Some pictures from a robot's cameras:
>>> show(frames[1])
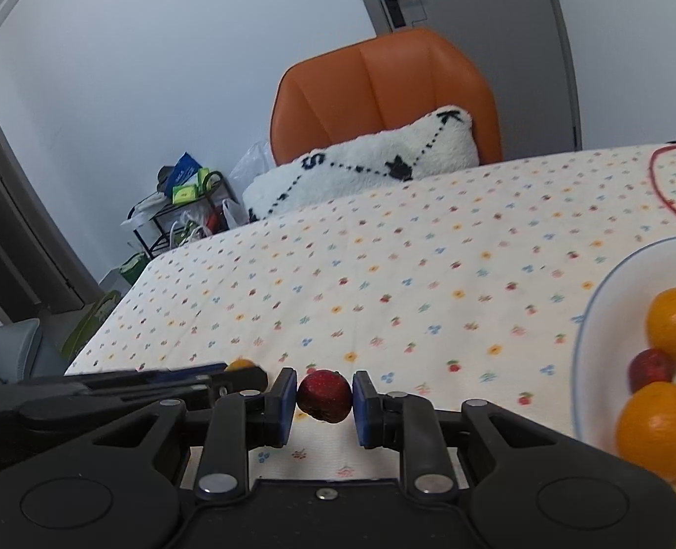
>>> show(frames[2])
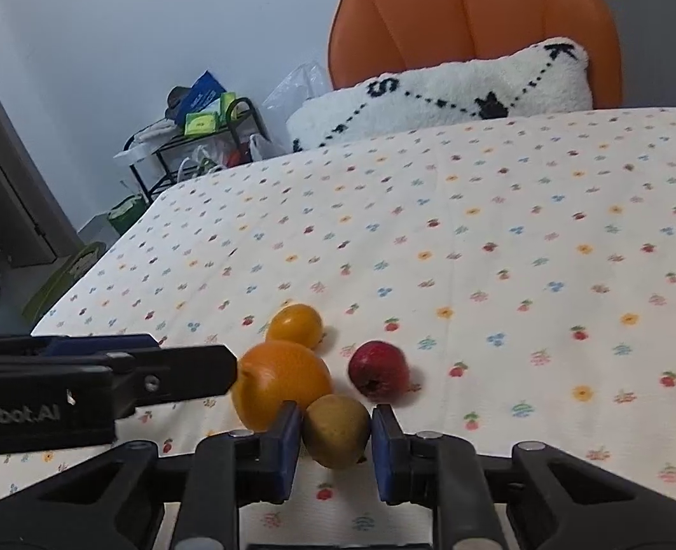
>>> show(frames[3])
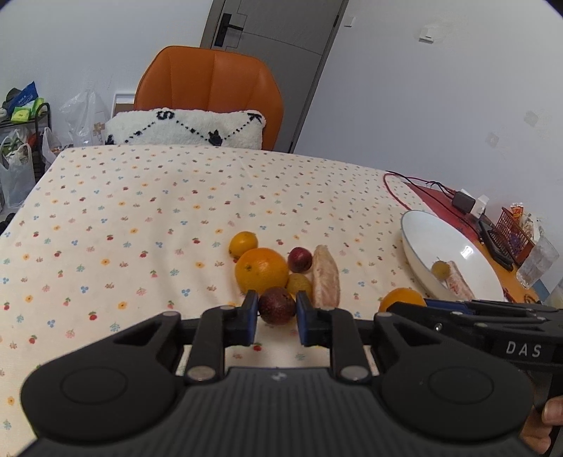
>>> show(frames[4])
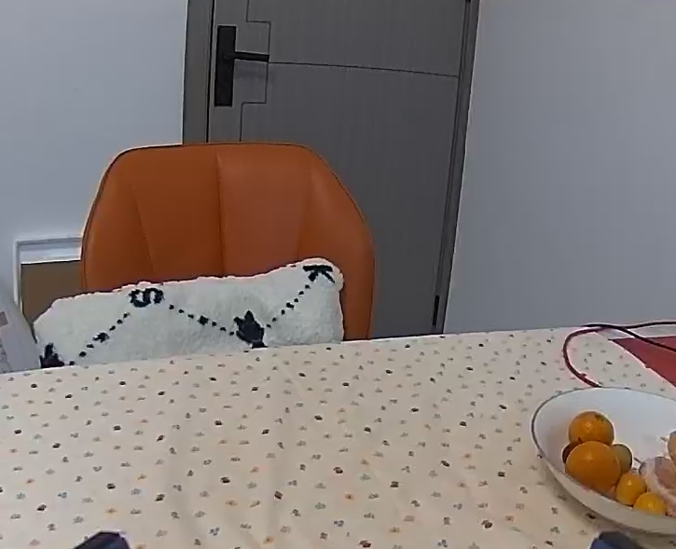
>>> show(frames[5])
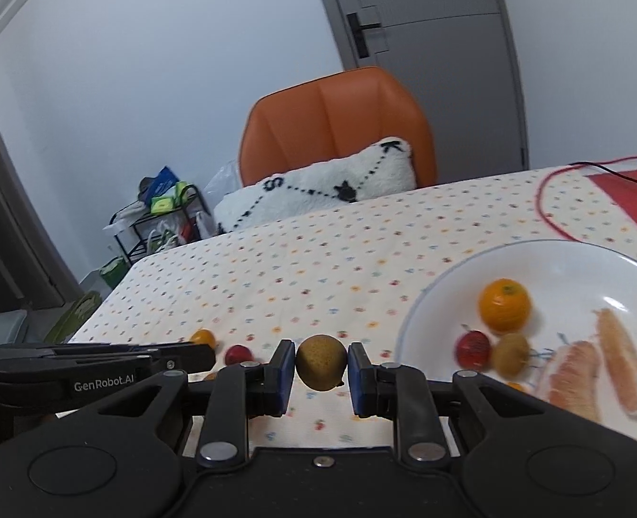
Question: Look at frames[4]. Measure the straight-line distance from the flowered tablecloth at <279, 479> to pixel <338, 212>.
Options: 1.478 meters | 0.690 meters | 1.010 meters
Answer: 0.690 meters

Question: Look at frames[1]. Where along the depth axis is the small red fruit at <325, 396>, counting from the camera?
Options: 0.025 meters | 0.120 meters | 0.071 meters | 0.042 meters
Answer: 0.120 meters

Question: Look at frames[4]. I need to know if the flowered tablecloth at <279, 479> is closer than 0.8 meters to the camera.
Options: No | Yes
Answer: Yes

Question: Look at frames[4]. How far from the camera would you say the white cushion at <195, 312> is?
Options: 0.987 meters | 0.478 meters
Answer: 0.987 meters

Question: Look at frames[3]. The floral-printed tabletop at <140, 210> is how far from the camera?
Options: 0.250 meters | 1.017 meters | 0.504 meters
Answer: 0.250 meters

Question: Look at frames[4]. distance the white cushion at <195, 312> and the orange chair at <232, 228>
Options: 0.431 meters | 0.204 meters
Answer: 0.204 meters

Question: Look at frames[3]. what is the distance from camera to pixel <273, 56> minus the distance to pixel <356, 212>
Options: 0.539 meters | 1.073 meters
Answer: 1.073 meters

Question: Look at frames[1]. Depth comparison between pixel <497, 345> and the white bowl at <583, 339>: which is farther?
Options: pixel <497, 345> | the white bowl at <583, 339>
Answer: pixel <497, 345>

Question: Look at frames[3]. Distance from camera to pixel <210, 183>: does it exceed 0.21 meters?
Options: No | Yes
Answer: Yes

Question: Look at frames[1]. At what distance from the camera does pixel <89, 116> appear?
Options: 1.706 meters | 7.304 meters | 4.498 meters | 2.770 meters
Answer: 1.706 meters

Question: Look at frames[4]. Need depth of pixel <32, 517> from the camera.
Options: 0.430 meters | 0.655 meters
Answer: 0.430 meters

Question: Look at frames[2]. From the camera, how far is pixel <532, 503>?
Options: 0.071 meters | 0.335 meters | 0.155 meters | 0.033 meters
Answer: 0.071 meters

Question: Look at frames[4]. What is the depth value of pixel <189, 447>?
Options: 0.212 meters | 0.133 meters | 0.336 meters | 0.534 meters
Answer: 0.534 meters

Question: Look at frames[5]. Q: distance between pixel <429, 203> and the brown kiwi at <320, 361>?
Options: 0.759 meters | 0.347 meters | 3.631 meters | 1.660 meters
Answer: 0.347 meters

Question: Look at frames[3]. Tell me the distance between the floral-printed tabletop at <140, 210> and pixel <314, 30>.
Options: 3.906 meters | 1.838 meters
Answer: 1.838 meters

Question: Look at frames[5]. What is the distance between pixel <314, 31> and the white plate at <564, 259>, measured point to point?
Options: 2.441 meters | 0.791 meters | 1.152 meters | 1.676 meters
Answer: 1.676 meters

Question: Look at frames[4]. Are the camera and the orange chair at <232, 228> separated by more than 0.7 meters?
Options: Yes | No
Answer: Yes

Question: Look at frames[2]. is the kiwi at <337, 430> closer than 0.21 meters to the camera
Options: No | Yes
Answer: Yes

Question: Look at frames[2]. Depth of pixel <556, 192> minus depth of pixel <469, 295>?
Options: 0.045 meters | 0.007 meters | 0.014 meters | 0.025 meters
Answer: 0.045 meters

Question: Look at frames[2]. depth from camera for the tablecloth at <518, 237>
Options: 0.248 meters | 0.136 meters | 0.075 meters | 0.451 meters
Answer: 0.248 meters

